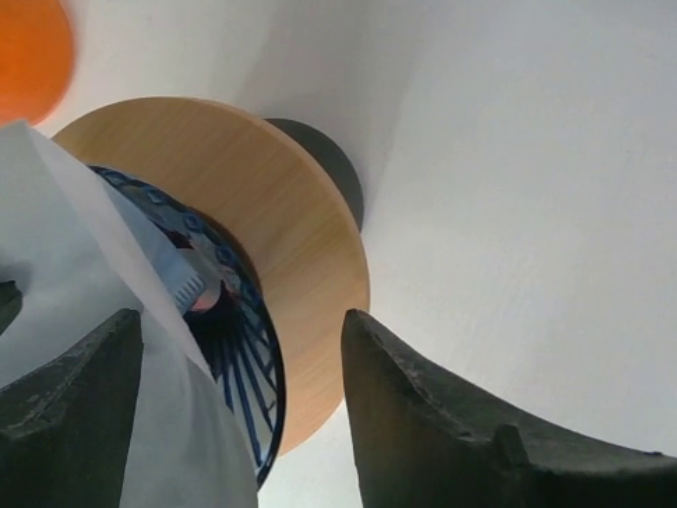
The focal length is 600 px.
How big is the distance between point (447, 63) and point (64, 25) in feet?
0.639

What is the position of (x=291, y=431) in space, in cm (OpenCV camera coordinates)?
(-1.5, 5.5, 18.6)

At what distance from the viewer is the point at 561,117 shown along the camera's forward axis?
289 mm

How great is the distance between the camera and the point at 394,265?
0.316 m

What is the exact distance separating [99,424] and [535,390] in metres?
0.265

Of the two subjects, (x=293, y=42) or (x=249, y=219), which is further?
(x=293, y=42)

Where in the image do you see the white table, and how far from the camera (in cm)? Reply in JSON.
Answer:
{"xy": [630, 127], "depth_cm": 28.7}

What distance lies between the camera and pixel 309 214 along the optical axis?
166 mm

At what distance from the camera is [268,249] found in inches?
6.71

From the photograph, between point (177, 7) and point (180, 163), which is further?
point (177, 7)

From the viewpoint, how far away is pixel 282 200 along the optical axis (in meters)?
0.166

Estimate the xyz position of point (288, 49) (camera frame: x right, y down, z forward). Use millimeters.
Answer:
(-26, -101, 295)

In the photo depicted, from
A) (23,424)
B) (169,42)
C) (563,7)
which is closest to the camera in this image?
(23,424)

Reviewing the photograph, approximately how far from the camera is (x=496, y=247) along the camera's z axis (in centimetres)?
30.8

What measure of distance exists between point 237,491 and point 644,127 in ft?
0.790

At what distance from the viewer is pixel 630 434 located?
322 mm

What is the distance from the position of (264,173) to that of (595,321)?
0.210 metres

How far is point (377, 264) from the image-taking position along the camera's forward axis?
316mm

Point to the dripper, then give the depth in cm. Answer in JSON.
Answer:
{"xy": [265, 196], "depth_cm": 16.7}
